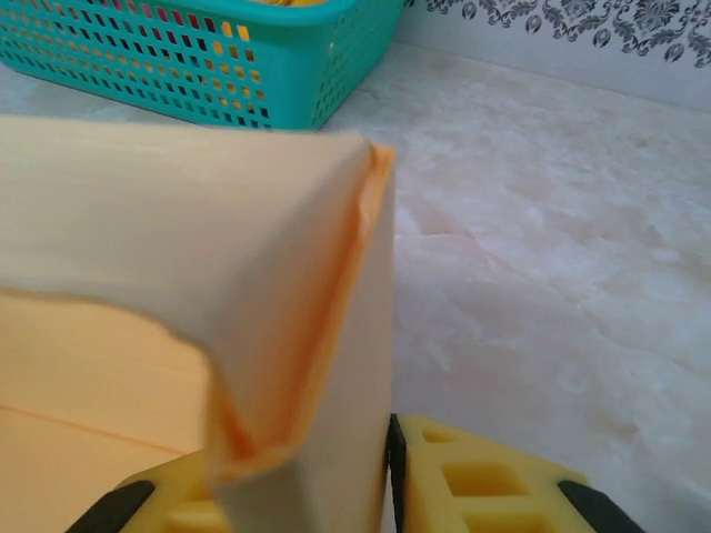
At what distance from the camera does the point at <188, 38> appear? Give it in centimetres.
25.8 cm
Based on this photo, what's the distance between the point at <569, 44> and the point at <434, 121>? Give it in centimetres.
16.0 cm
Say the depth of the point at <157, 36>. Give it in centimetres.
26.2 cm
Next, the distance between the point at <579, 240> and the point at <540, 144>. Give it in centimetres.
10.4 cm
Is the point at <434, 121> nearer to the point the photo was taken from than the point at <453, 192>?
no
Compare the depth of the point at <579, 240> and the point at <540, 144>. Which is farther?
the point at <540, 144>
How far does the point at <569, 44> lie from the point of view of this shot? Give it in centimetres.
39.1 cm
